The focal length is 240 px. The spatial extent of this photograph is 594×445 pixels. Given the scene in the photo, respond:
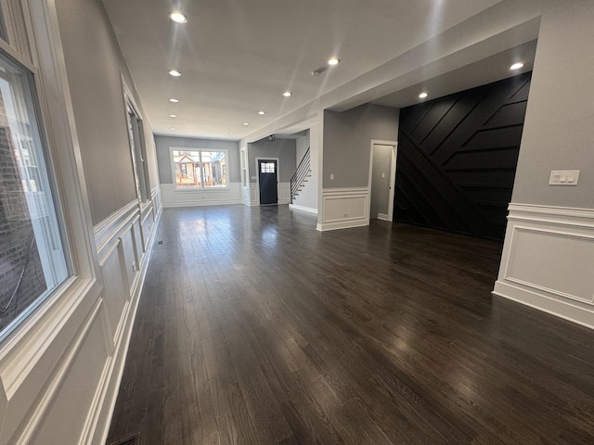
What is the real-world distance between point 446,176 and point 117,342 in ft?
19.8

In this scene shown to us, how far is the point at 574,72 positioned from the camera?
196 centimetres

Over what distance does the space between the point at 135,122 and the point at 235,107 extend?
2.07m

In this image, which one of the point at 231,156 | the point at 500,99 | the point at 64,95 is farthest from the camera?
the point at 231,156

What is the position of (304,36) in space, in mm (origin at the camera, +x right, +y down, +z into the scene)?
(91, -2154, 2797)

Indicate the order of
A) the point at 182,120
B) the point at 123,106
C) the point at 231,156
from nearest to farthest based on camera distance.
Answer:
the point at 123,106
the point at 182,120
the point at 231,156

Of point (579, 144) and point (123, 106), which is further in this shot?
point (123, 106)

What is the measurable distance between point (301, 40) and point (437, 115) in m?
3.82

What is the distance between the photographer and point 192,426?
1.25 m

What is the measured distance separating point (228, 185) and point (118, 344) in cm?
962

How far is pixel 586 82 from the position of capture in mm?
1916

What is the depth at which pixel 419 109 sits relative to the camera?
18.4 ft

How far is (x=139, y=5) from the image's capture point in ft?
7.43

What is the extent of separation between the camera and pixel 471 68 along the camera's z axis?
363 cm

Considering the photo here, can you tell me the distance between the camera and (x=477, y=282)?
288 centimetres

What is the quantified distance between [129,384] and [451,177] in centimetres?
602

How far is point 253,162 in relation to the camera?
9.76 metres

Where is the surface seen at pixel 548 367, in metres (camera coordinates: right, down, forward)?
(1.70, 0.98, 1.64)

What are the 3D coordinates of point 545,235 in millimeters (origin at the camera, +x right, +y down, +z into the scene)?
(2321, 126, 2260)

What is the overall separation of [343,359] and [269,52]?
356cm

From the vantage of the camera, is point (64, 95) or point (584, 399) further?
point (584, 399)

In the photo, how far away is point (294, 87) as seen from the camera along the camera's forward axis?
4.47 metres

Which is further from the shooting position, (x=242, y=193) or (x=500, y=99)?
(x=242, y=193)
